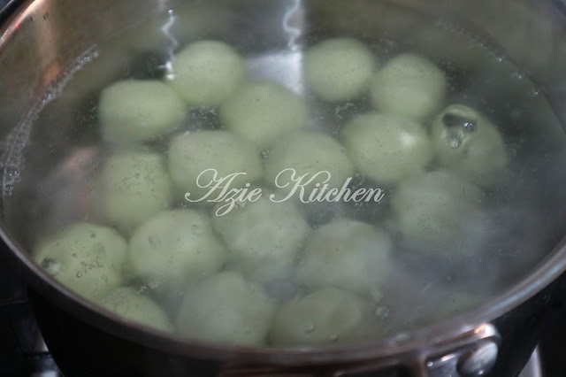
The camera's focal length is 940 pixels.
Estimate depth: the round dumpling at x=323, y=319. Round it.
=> roughly 30 cm
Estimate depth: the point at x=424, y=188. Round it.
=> roughly 35 cm
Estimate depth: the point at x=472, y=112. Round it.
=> roughly 39 cm
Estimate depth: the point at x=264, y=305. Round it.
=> roughly 32 cm
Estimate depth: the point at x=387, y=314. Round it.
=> roughly 32 cm
